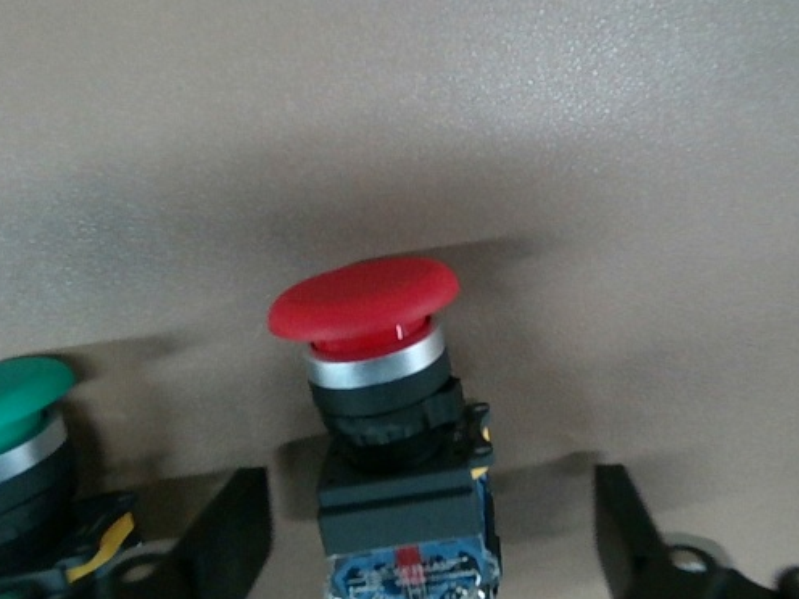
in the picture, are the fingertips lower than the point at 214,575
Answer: no
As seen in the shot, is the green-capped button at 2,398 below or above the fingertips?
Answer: above
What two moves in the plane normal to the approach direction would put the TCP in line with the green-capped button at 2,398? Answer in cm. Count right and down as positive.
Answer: -8.8, -3.4
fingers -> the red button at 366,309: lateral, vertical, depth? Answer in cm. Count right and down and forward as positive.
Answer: -1.0, -5.4, -3.5
